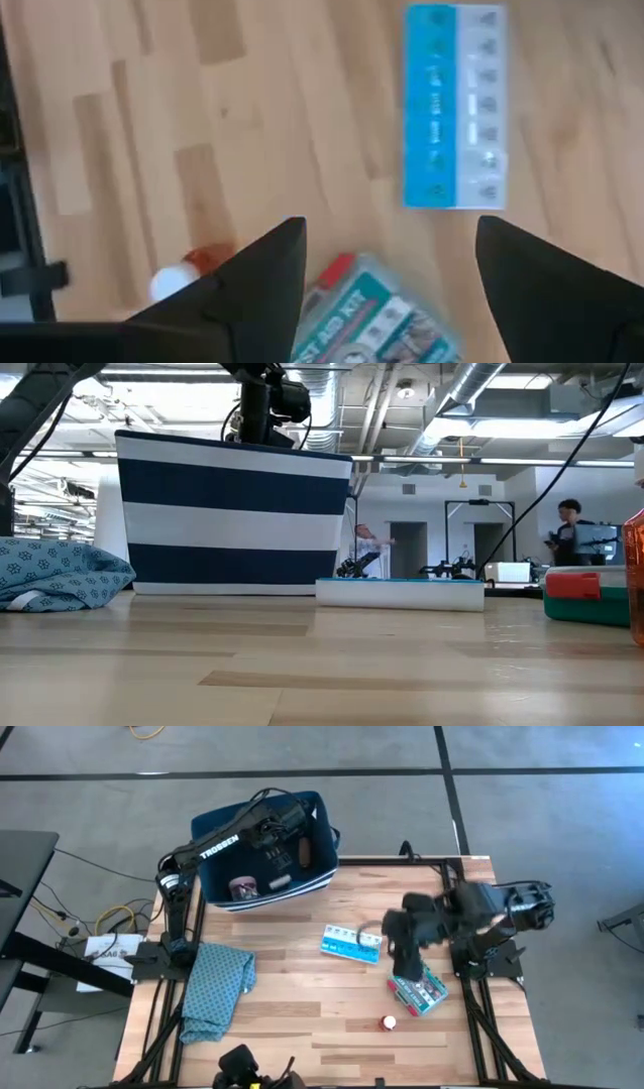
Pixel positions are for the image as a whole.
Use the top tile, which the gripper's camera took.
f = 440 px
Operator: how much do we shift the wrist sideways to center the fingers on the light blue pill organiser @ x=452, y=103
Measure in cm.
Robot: 7.9 cm right
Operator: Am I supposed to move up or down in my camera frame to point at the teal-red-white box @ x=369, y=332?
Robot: down
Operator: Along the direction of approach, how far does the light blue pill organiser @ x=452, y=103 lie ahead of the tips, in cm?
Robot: ~28.4 cm
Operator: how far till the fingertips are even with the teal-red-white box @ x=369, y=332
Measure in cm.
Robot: ~18.9 cm
